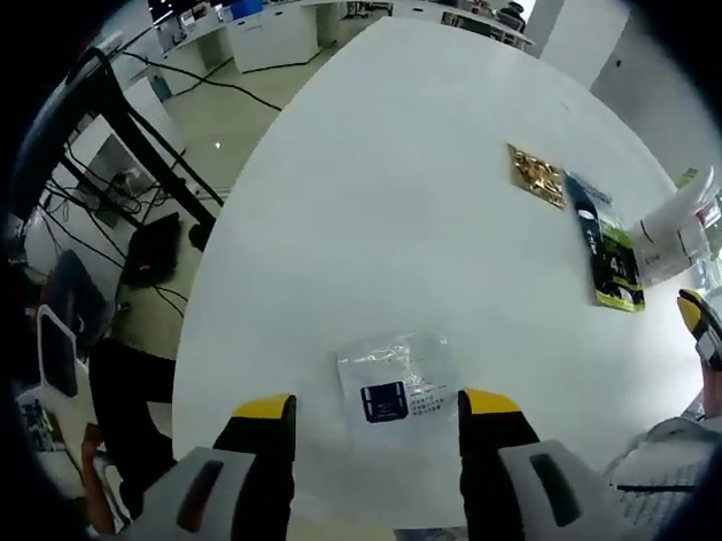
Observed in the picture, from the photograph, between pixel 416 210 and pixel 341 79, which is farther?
pixel 341 79

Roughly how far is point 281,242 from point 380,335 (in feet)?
0.274

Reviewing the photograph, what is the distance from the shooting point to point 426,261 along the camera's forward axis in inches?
5.62

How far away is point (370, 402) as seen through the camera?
0.115m

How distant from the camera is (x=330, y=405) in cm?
11.4

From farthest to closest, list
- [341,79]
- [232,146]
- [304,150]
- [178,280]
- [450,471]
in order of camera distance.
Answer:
[232,146]
[178,280]
[341,79]
[304,150]
[450,471]

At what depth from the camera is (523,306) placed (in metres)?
0.132

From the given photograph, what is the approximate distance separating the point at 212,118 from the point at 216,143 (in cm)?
46.6

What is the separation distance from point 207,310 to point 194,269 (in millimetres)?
1038

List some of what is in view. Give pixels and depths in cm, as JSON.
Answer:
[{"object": "white table", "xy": [396, 201], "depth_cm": 15.8}]

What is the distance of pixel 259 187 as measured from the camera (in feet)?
0.542

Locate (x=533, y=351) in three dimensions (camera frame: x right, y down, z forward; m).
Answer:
(0.111, 0.051, 0.121)

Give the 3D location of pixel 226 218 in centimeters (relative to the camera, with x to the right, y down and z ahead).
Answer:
(-9.9, -4.0, 15.7)

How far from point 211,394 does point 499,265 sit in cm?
20.3

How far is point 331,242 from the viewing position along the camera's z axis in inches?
5.81

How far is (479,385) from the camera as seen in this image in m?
0.116

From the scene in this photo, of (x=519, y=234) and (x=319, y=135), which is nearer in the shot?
(x=519, y=234)

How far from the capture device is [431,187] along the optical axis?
16.3 cm
